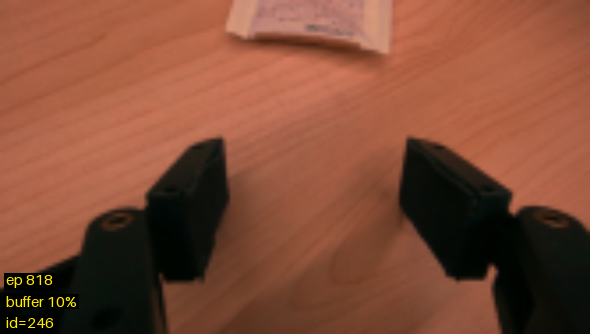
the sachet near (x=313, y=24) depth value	12.4cm.
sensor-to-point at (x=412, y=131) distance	11.8cm.
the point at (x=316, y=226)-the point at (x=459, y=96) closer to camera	The point at (x=316, y=226).
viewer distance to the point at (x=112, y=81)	11.8cm.
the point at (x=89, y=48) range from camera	12.3cm.
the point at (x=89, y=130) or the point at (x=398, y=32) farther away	The point at (x=398, y=32).
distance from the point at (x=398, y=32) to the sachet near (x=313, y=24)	4.0cm.
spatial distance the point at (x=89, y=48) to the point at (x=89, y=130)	3.8cm.
